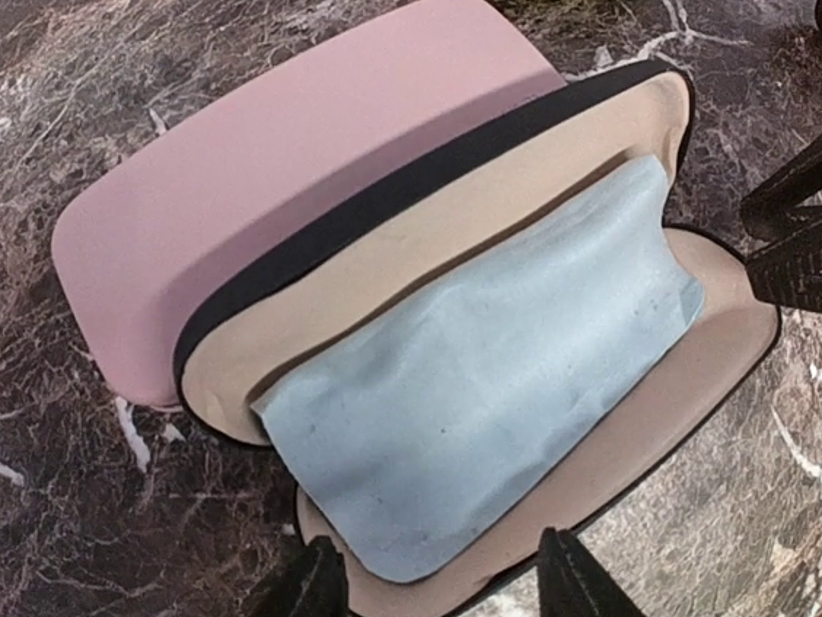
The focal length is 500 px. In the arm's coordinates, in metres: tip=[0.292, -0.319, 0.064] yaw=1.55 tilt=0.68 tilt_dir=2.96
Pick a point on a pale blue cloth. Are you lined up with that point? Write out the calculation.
Pale blue cloth: at (423, 423)
Going straight down, the gripper lands at: (428, 525)
Gap right in the picture ≈ -0.002 m
Gap up in the picture ≈ 0.028 m
Picture right, in the arm's axes = (cos(yaw), sin(yaw)) = (cos(1.55), sin(1.55)) = (0.021, 1.000)
Picture up, in the arm's axes = (-sin(yaw), cos(yaw)) = (-1.000, 0.021)
Move = gap right · picture right + gap up · picture up = -0.002 · (0.021, 1.000) + 0.028 · (-1.000, 0.021) = (-0.028, -0.001) m
Goal = tip + move = (0.292, -0.319) + (-0.028, -0.001) = (0.264, -0.320) m
Distance to move = √((-0.028)² + (-0.001)²) = 0.028 m
Lined up (within 0.02 m)? 0.028 ≥ 0.02, so no
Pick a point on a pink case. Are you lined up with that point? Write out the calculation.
Pink case: at (184, 215)
Going straight down, the gripper lands at: (428, 525)
Gap right in the picture ≈ -0.067 m
Gap up in the picture ≈ 0.081 m
Picture right, in the arm's axes = (cos(yaw), sin(yaw)) = (cos(1.55), sin(1.55)) = (0.021, 1.000)
Picture up, in the arm's axes = (-sin(yaw), cos(yaw)) = (-1.000, 0.021)
Move = gap right · picture right + gap up · picture up = -0.067 · (0.021, 1.000) + 0.081 · (-1.000, 0.021) = (-0.082, -0.065) m
Goal = tip + move = (0.292, -0.319) + (-0.082, -0.065) = (0.210, -0.384) m
Distance to move = √((-0.082)² + (-0.065)²) = 0.105 m
Lined up (within 0.02 m)? 0.105 ≥ 0.02, so no
